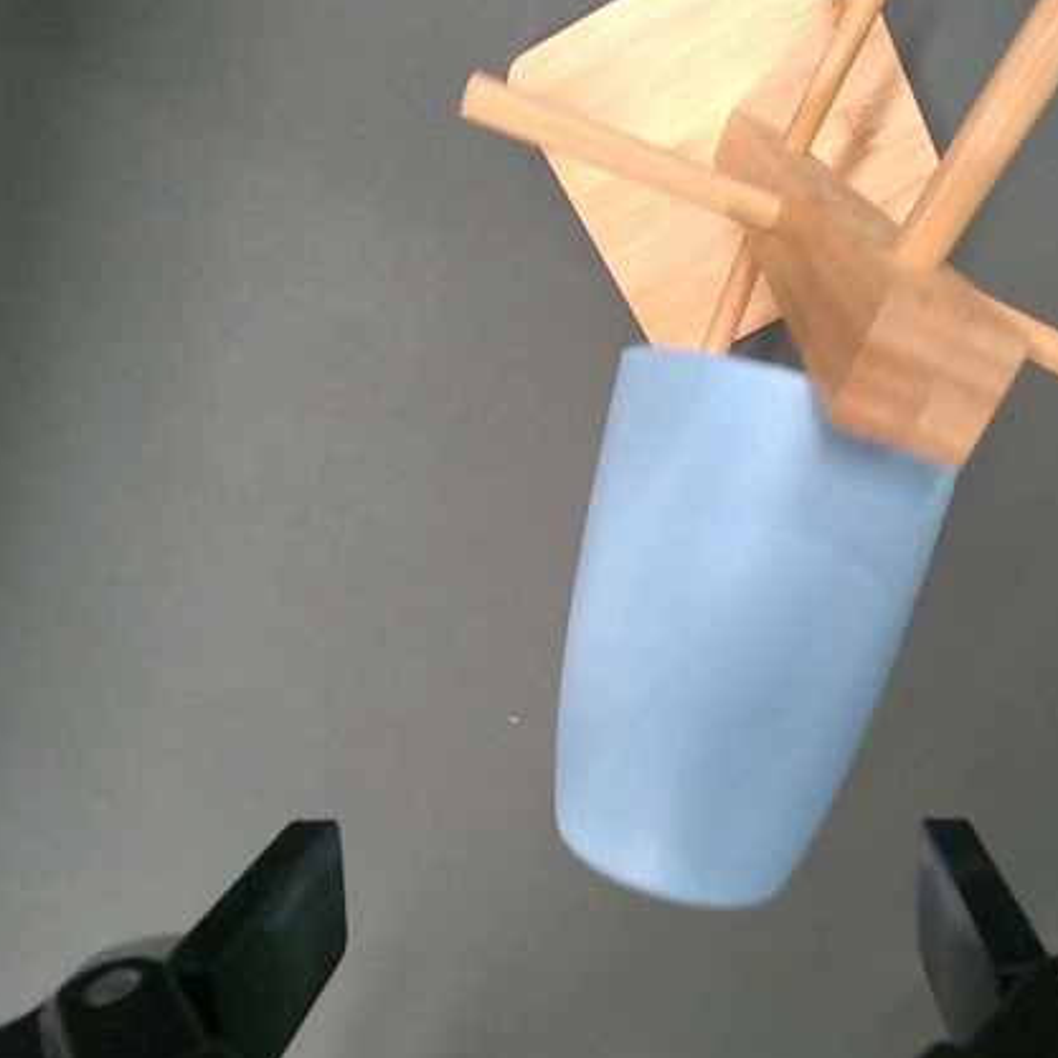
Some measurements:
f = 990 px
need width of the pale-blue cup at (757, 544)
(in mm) 70 mm
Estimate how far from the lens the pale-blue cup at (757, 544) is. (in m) 0.189 m
